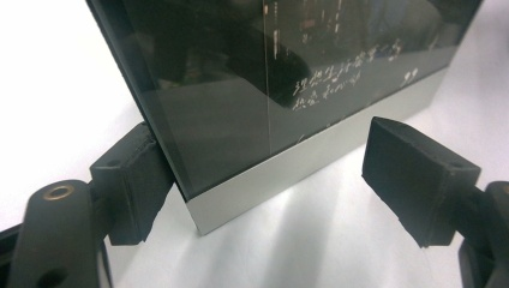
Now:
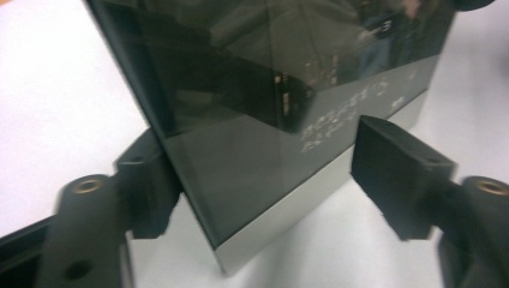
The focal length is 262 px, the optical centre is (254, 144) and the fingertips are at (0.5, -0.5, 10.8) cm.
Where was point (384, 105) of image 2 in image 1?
[396, 74]
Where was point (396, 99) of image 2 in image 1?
[410, 70]
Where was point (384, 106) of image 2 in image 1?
[396, 75]
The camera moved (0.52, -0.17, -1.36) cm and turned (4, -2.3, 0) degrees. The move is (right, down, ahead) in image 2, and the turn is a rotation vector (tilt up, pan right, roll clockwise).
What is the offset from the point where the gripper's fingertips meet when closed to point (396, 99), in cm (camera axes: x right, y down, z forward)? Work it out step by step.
In image 1: (410, 70)
Lens distortion: small
With the camera's turn undone = (410, 70) rotated by (-4, 2.3, 0) degrees = (422, 88)
Shift in x = 422 - 396 = 26 px
Pixels from centre = 422 - 254 = 168 px
Depth = (focal length * move right - pixels from centre * move ahead) / shift = (262 * 0.52 - 168 * (-1.36)) / 26 = (136.24 - (-228.48)) / 26 = 364.72 / 26 = 14.0 cm
Right of the camera = (x - centre x) * depth / focal length = (396 - 254) * 14.0 / 262 = 7.6 cm
Down from the camera = (y - centre y) * depth / focal length = (99 - 144) * 14.0 / 262 = -2.4 cm
From the fingertips = (right, down, depth) - fingertips = (7.6, -2.4, 14.0) - (0.5, -0.5, 10.8) = (7.1, -1.9, 3.2) cm
Would closing now pinch that exact spot? no
